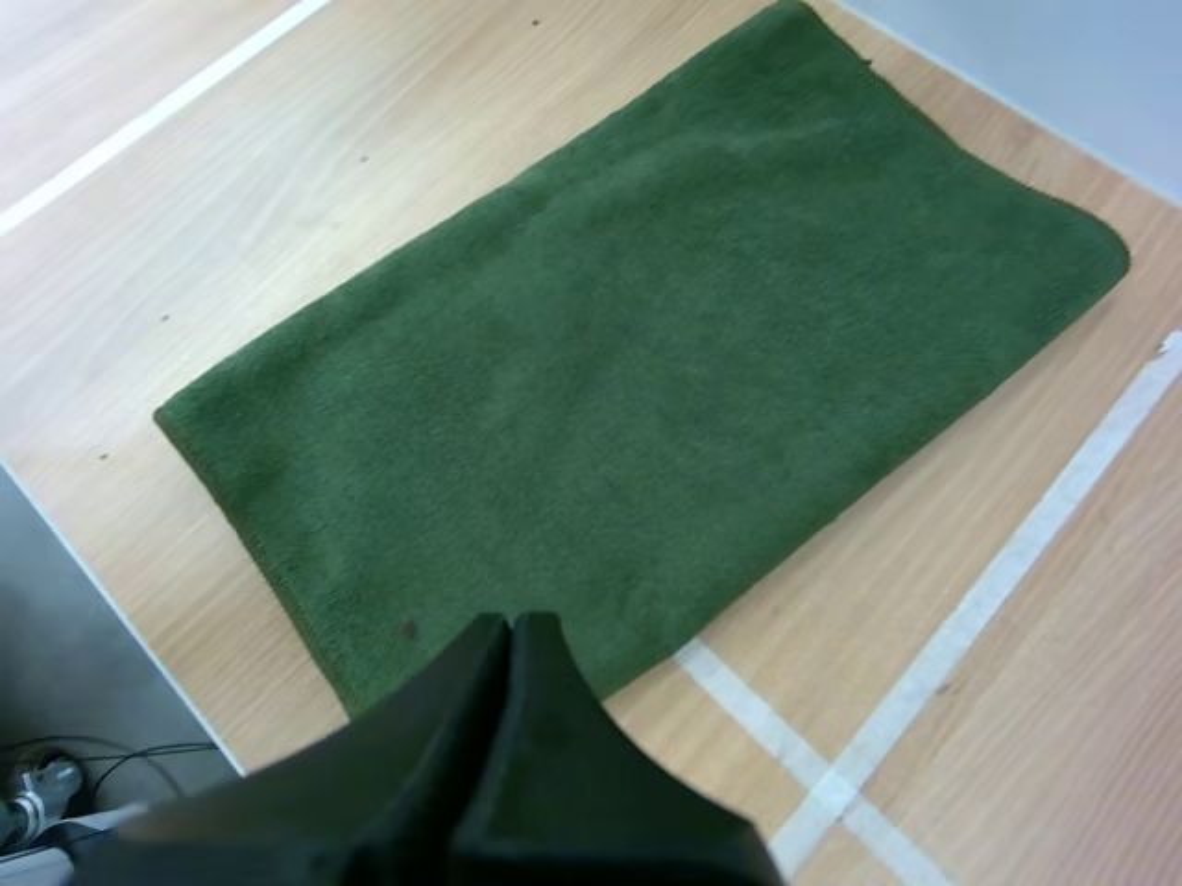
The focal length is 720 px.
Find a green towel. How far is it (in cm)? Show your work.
Position in the image: (601, 395)
Edge pixels: (289, 612), (972, 159)
Apparent size = √((972 - 289)² + (612 - 159)²) = 820 px
True size ≈ 35.0 cm
Distance from the camera = focal length · true size / apparent size = 720 · 35.0 / 820 = 30.7 cm
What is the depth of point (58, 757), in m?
0.889
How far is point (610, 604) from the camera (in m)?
0.260
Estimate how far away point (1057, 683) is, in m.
0.259
